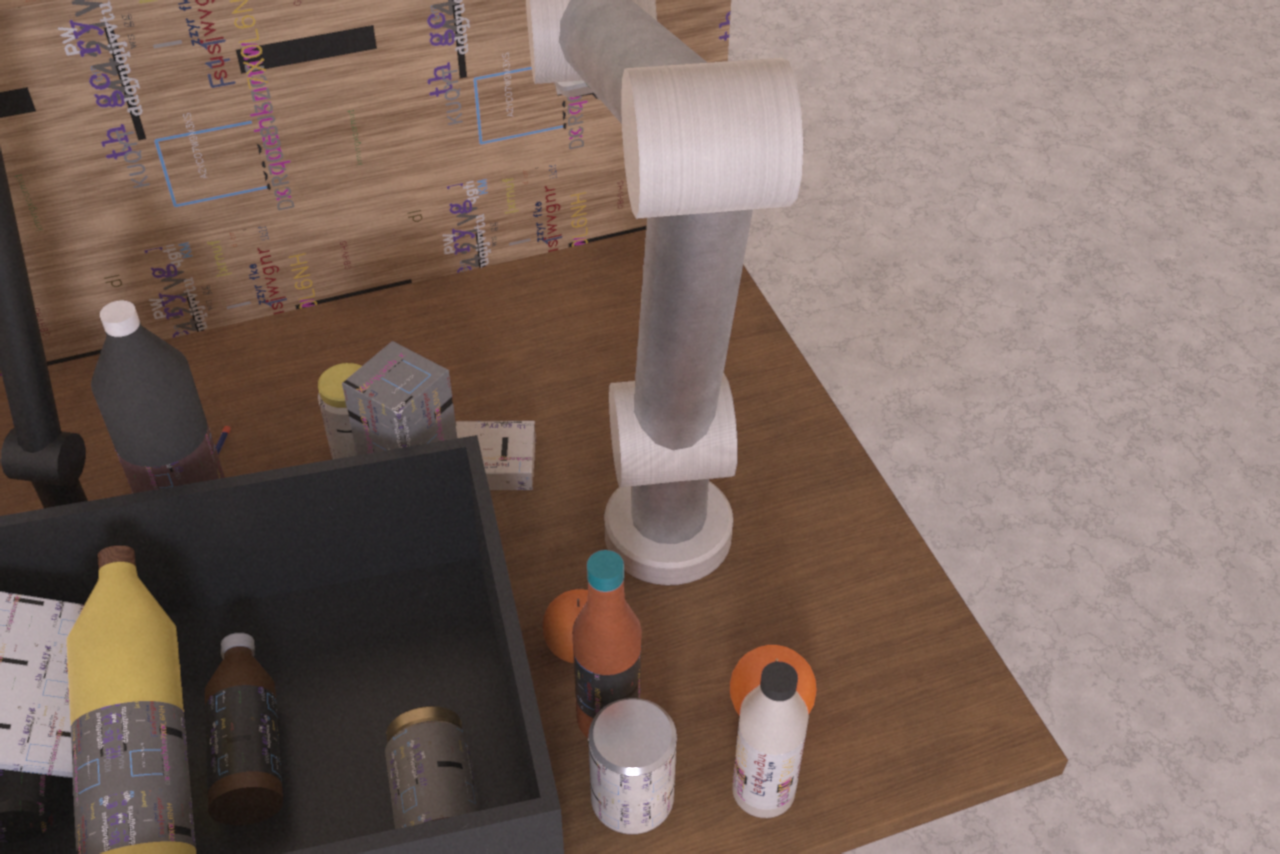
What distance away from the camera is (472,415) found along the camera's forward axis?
1564 millimetres

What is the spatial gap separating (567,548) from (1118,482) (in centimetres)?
166.2

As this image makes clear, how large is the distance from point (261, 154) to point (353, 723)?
64.3 centimetres

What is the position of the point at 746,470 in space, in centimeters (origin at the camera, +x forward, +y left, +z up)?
(150.9, -11.7, -4.8)

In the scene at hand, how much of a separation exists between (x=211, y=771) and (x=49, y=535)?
266mm

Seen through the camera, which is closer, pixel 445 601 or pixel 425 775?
pixel 425 775

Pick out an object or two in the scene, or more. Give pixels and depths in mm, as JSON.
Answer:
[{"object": "bottle", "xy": [770, 743], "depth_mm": 1133}, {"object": "box", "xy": [504, 451], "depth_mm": 1488}]

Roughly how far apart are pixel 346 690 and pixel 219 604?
17.3 centimetres

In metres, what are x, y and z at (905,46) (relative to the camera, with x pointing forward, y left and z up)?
(3.858, -0.744, 1.066)

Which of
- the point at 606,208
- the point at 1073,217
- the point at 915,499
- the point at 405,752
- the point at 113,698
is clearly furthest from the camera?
the point at 1073,217

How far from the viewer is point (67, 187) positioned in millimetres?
1468

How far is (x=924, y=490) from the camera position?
272.2 cm

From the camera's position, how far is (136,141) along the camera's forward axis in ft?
4.788

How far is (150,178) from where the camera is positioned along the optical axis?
4.905ft

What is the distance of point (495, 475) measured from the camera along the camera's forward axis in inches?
57.83

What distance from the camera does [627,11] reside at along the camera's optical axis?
3.674 ft

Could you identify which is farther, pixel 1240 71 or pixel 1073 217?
pixel 1240 71

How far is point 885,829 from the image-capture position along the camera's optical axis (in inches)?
48.33
